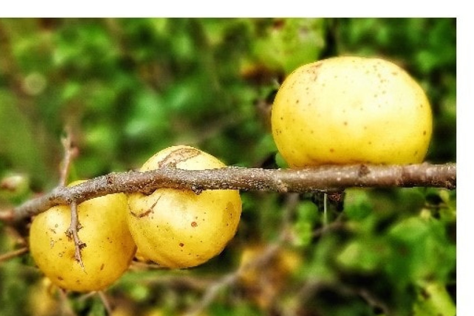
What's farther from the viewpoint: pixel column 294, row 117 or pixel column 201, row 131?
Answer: pixel column 201, row 131
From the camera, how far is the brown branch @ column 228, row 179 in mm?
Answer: 234
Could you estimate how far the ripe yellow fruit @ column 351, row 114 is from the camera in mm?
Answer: 227
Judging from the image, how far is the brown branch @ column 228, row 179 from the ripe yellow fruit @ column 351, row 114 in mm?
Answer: 36
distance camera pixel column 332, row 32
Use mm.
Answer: 347
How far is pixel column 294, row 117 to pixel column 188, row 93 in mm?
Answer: 156
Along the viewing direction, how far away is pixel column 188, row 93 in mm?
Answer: 385
